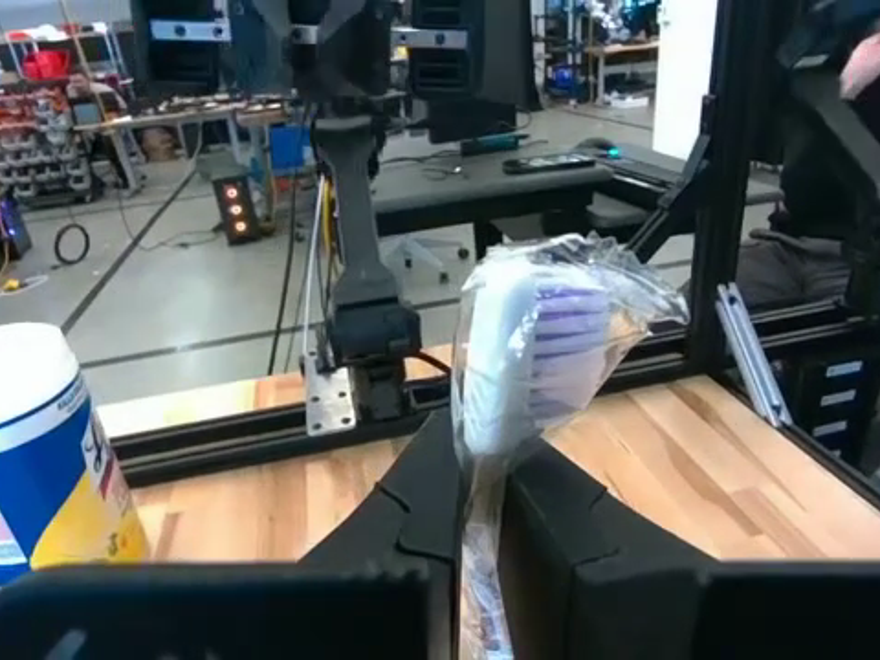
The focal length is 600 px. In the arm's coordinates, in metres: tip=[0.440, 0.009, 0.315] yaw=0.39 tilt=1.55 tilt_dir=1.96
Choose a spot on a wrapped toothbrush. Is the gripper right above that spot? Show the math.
Wrapped toothbrush: at (530, 358)
Spot straight below the gripper: below the image
Error right in the image ~ 0.007 m
Error up in the image ~ -0.027 m (measured parallel to the ground, though from here the point appears above the landing spot)
Image right, in the arm's axes = (cos(yaw), sin(yaw)) = (cos(0.39), sin(0.39)) = (0.925, 0.380)
Image up, in the arm's axes = (-sin(yaw), cos(yaw)) = (-0.380, 0.925)
Move = error right * image right + error up * image up = 0.007 * (0.925, 0.380) + (-0.027) * (-0.380, 0.925) = (0.017, -0.022) m
Goal = tip + move = (0.440, 0.009) + (0.017, -0.022) = (0.457, -0.013) m
Distance to move = sqrt(0.017**2 + (-0.022)**2) = 0.028 m
Lined up (within 0.02 m)? 0.028 >= 0.02, so no
